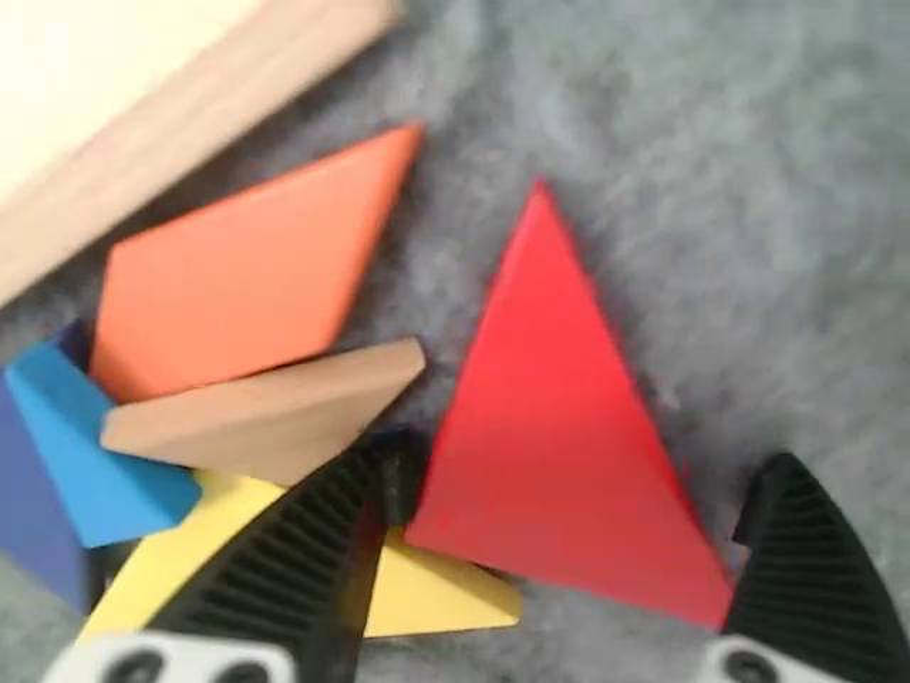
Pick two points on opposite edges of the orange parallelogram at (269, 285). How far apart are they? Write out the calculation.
Actual size ≈ 2.5 cm
Edges: (232, 195), (299, 359)
Size in the image = √((299 − 232)² + (359 − 195)²) = 177 px
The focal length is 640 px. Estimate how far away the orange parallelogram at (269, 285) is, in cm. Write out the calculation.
Distance from the camera = focal length × actual size / size in the image = 640 × 2.5 / 177 = 9.0 cm
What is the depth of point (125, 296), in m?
0.096
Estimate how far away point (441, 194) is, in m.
0.094
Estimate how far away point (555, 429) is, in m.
0.103
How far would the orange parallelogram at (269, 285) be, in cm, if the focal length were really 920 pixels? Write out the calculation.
Distance from the camera = focal length × actual size / size in the image = 920 × 2.5 / 177 = 13.0 cm
